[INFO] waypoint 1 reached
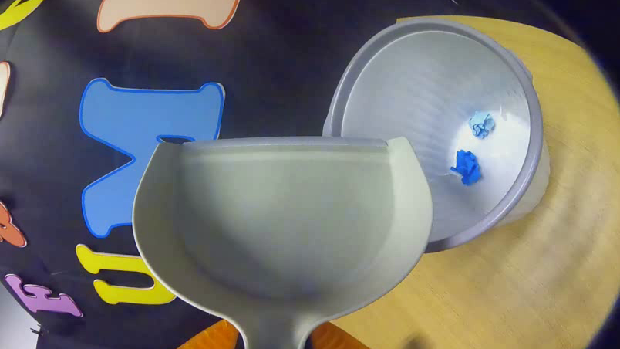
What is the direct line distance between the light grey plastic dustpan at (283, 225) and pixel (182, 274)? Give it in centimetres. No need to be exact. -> around 8 centimeters
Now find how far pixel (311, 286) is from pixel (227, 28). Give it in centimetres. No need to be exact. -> around 54 centimeters
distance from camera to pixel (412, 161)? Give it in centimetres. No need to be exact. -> around 17 centimeters
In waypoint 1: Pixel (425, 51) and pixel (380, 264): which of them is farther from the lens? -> pixel (425, 51)
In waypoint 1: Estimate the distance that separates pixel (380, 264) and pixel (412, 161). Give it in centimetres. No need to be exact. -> around 8 centimeters
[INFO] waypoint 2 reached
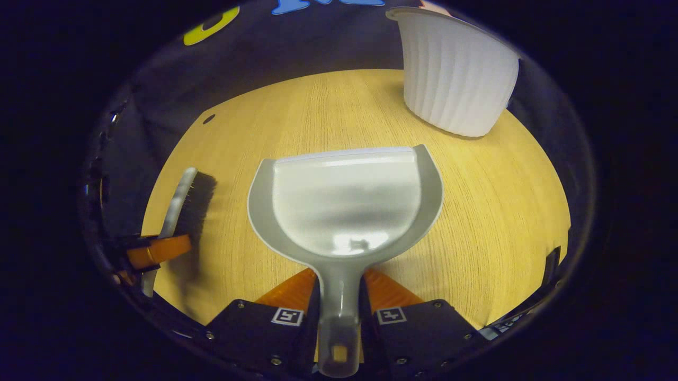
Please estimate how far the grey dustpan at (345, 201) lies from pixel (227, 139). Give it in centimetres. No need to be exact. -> around 31 centimeters
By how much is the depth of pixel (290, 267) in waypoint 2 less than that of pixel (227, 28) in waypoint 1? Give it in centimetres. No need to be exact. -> 26 centimeters
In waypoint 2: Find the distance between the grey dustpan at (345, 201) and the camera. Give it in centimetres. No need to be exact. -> around 17 centimeters
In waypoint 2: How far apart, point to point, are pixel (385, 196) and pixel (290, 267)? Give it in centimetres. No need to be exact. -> around 13 centimeters
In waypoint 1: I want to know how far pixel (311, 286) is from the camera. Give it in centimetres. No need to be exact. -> around 15 centimeters
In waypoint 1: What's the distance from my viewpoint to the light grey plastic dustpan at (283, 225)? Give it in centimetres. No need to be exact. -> around 17 centimeters
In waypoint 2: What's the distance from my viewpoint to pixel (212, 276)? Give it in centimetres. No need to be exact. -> around 16 centimeters
